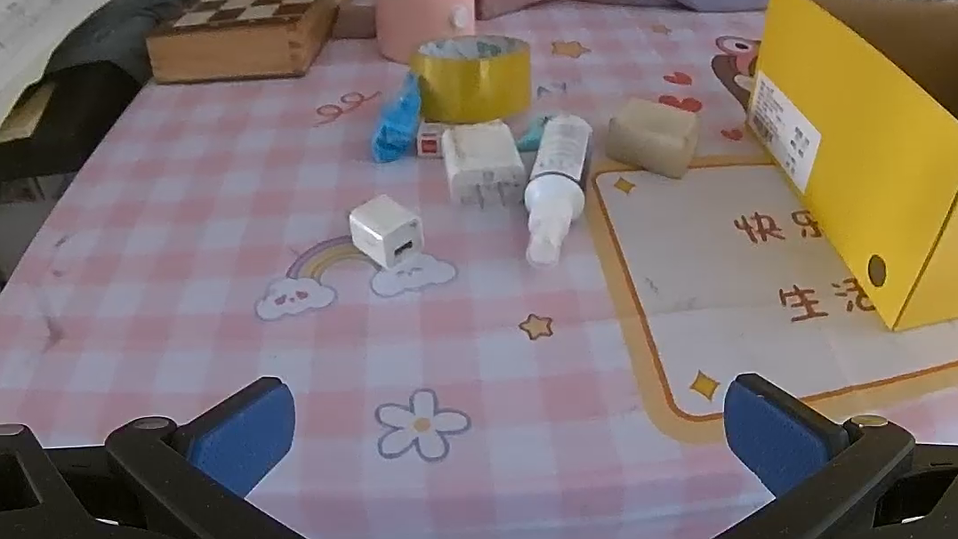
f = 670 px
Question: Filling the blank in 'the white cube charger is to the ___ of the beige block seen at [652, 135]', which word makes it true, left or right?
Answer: left

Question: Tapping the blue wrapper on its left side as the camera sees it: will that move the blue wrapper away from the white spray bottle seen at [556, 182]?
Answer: no

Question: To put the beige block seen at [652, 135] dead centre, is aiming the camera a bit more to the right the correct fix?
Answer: yes

